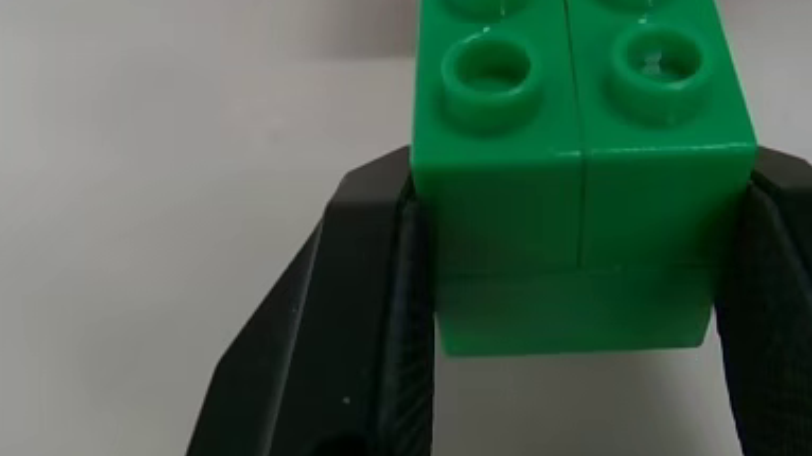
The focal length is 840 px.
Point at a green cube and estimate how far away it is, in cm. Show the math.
Position in the image: (668, 141)
Edge pixels: (577, 100), (738, 89)
Span in the image = sqrt((738 - 577)^2 + (100 - 89)^2) = 161 px
Physical span: about 1.6 cm
Distance = focal length * physical span / span in the image = 840 * 1.6 / 161 = 8.3 cm
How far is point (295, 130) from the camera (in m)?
0.15
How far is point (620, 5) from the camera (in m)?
0.09
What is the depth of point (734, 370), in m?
0.09
